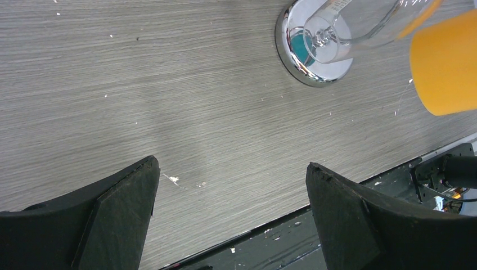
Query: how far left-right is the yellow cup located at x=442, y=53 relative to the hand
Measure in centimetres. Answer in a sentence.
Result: It comes to 16.6 cm right.
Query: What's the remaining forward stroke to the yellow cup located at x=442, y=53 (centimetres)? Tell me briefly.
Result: Around 9.0 cm to go.
